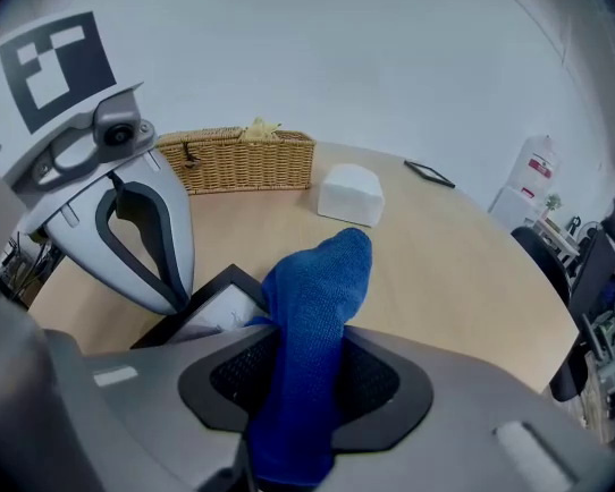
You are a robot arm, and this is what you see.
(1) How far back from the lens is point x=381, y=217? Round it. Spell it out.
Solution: Eleven inches
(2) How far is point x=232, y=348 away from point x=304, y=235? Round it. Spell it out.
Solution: Six inches
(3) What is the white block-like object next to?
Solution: It is on the table next to the wicker basket.
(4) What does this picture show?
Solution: A gripper holds a blue cloth over a light wooden table that has a wicker basket, a white block-like object and dark-framed items on it, with another gripper at the left.
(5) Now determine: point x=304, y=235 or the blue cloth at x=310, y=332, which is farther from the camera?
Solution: Point x=304, y=235
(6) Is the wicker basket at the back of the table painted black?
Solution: No, it's a tan, natural wicker colour.
